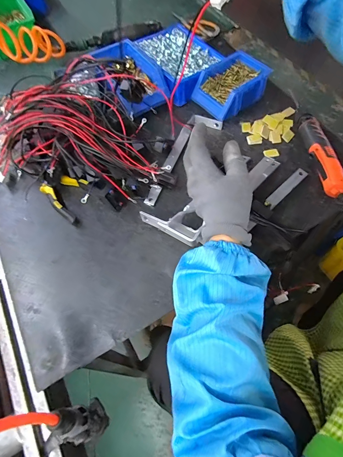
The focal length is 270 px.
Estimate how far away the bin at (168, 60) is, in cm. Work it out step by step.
Opposite edges: (143, 38), (185, 104)
Actual size ≈ 19.3 cm
Size in pixels = √((185 - 143)² + (104 - 38)²) = 78 px
Depth = focal length × actual size / size in pixels = 270 × 19.3 / 78 = 66.8 cm
